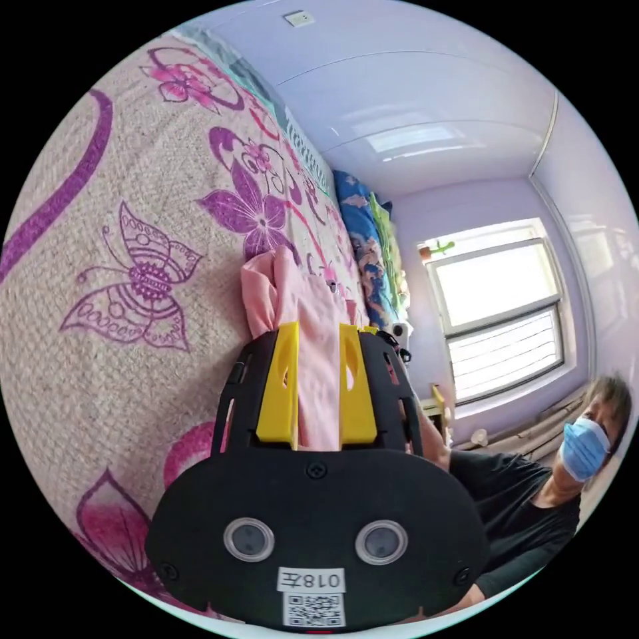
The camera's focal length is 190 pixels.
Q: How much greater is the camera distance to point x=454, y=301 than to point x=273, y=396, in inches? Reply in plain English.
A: About 49.3 inches further away.
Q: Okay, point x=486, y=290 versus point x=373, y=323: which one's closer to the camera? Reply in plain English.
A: Going with point x=373, y=323.
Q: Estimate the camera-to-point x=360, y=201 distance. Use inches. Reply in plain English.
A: 38.0 inches from the camera.
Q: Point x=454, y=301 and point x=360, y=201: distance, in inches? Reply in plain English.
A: It's about 43.2 inches.
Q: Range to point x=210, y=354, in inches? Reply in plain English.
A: Its depth is about 4.3 inches.
